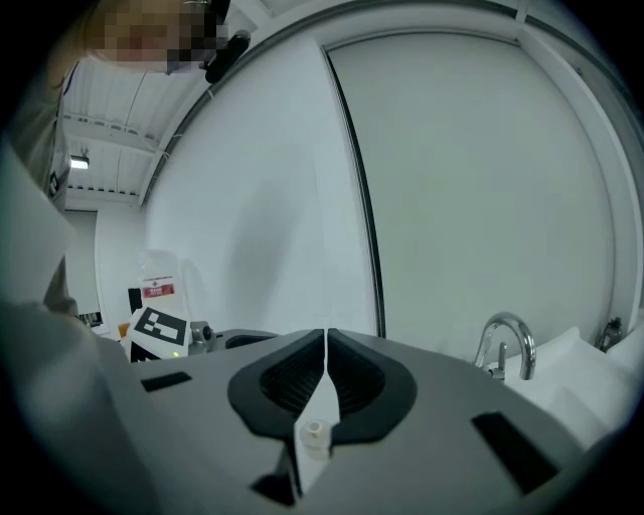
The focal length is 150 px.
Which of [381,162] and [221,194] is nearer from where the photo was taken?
[381,162]

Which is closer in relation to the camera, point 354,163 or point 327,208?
point 327,208

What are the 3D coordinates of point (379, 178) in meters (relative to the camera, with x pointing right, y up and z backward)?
(0.186, 0.255, -0.457)

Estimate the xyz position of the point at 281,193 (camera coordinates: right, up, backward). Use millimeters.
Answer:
(-130, 189, -437)

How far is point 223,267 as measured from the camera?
554mm

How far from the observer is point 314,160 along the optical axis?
394 millimetres

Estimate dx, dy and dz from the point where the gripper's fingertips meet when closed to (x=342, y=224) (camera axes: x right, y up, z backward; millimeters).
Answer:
(53, 129, -263)

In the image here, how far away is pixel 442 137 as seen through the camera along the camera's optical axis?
369 mm

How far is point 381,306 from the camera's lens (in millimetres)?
439

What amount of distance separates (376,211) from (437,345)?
49.2 cm

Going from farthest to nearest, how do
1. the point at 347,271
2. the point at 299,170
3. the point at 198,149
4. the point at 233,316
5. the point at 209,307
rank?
the point at 198,149 > the point at 209,307 > the point at 233,316 > the point at 299,170 > the point at 347,271

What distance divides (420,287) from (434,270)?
0.068 meters

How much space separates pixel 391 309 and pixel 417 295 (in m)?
0.091

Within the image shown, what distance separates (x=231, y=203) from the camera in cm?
52.9

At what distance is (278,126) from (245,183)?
0.247m

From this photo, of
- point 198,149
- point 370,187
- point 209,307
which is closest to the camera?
point 370,187

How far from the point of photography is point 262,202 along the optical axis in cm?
46.6

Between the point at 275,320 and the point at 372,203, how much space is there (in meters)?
0.490

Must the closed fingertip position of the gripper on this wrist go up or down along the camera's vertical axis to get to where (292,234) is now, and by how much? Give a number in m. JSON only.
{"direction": "up", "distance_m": 0.111}

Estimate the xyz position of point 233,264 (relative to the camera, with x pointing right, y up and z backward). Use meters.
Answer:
(-0.340, -0.033, -0.526)

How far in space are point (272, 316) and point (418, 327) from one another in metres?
0.475

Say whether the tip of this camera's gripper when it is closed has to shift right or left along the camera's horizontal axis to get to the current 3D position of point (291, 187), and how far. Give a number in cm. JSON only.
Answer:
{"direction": "left", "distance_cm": 8.9}

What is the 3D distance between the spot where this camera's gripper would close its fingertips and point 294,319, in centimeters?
35.7

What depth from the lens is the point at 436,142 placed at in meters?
0.380

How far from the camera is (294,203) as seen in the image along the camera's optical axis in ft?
1.375

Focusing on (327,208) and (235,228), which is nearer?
(327,208)

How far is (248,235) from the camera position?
0.493 meters
